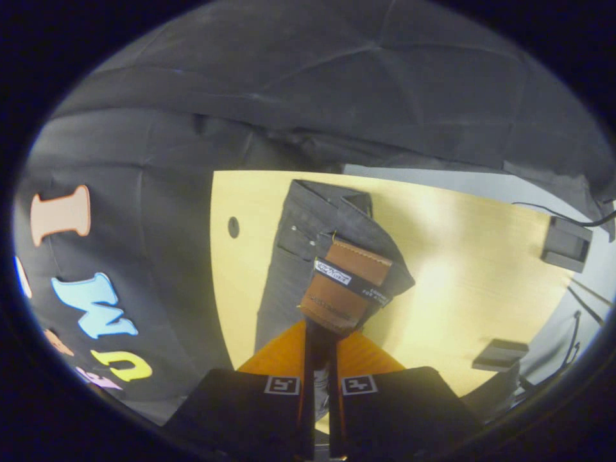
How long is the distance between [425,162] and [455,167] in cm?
14.8

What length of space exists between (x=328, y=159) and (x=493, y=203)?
863 mm

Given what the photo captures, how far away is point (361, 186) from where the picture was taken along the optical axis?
275 millimetres

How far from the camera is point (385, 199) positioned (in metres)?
0.255

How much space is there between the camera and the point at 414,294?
23.4 centimetres

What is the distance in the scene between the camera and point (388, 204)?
253 mm

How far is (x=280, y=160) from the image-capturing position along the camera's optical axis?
0.832 m

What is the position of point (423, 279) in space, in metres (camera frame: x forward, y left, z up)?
(0.228, -0.147, -0.070)

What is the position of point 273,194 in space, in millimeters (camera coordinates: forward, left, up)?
(383, 67, 78)

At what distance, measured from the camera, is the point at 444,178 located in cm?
79.1

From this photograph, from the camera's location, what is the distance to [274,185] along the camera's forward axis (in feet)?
1.238

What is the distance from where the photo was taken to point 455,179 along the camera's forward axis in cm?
75.9

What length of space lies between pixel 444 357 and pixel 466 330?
0.064 m

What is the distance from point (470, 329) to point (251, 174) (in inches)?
19.97

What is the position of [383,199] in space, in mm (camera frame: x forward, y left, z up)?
(256, -99, 48)

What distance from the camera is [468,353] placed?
17.5 cm
